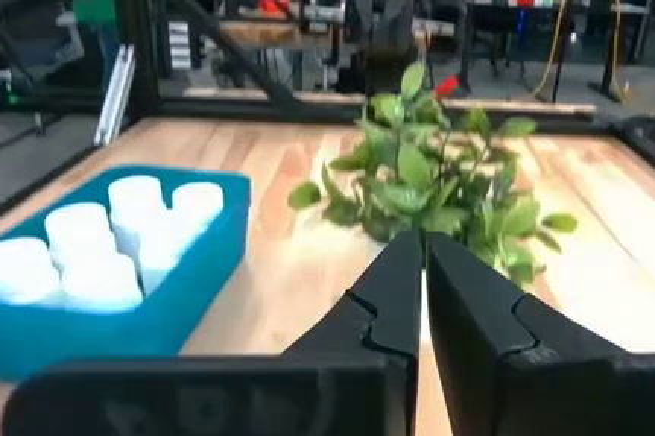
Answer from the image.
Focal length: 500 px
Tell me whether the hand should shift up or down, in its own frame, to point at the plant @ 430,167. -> Go down.
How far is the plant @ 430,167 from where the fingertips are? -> Estimated at 19.1 centimetres.
